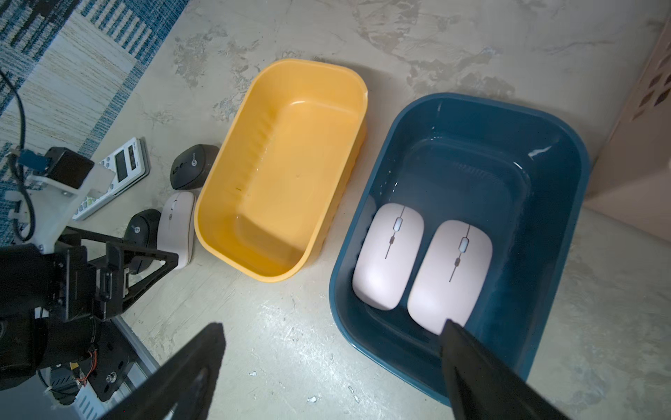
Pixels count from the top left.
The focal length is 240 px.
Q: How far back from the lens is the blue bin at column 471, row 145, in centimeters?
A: It's 27.8 centimeters away.
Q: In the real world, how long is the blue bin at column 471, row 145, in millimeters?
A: Probably 246 millimeters.
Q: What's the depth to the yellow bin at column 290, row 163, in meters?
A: About 0.343 meters from the camera.
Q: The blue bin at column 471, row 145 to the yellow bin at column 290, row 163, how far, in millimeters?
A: My estimate is 234 millimeters.
